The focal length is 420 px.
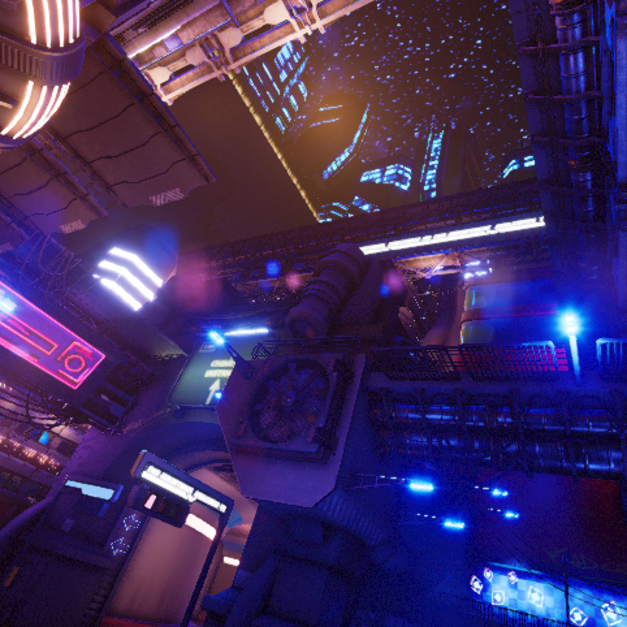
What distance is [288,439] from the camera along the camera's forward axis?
16.3 m

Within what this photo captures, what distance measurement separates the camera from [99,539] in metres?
28.9

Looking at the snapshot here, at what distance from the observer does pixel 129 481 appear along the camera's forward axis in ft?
101

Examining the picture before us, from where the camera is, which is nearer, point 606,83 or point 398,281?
point 606,83

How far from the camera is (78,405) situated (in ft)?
93.9

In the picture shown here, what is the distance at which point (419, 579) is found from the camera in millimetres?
24387

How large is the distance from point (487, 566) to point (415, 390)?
64.1ft

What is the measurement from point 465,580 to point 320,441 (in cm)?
1973

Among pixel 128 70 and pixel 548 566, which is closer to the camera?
pixel 128 70

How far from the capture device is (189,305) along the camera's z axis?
3738 centimetres

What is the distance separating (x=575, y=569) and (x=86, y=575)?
30300mm

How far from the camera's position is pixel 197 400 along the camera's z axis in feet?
93.2

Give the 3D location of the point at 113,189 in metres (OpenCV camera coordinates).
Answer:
(-6.10, -3.88, 12.92)

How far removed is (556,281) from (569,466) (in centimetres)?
803

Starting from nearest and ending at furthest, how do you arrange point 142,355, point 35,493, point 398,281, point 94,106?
point 94,106, point 142,355, point 398,281, point 35,493

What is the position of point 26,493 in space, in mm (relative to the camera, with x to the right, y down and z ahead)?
(-29891, 18602, 47249)

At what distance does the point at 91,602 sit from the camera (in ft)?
92.8

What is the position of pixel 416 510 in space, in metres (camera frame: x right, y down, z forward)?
(5.95, 11.05, 24.27)

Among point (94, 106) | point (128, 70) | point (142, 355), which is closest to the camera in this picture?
point (128, 70)

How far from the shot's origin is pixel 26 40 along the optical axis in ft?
16.6

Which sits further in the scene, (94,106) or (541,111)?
(541,111)

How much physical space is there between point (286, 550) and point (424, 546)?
9.80m

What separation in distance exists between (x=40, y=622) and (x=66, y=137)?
27243 mm
